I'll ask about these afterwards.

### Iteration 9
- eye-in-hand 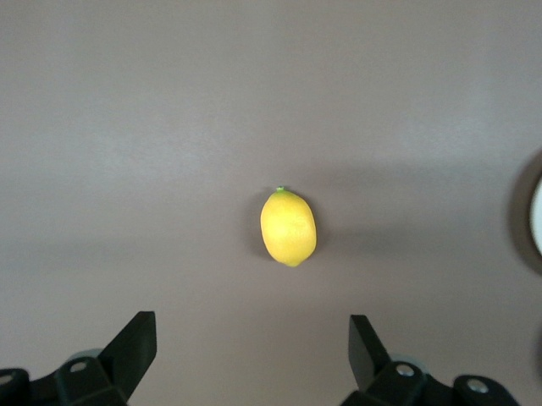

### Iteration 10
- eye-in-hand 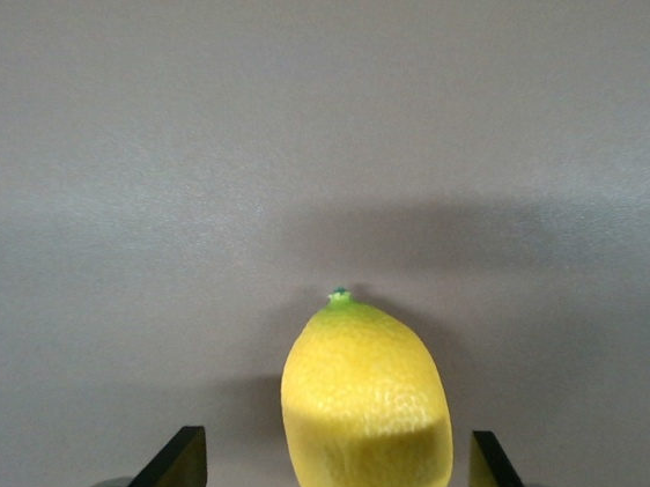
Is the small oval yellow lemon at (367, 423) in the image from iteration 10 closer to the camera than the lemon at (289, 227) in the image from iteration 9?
yes
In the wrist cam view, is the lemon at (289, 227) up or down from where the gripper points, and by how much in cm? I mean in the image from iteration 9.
up by 2.2 centimetres
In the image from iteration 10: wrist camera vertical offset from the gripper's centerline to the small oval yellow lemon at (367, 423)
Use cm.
up by 1.8 centimetres
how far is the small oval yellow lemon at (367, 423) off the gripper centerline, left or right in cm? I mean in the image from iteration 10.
right by 1.0 centimetres
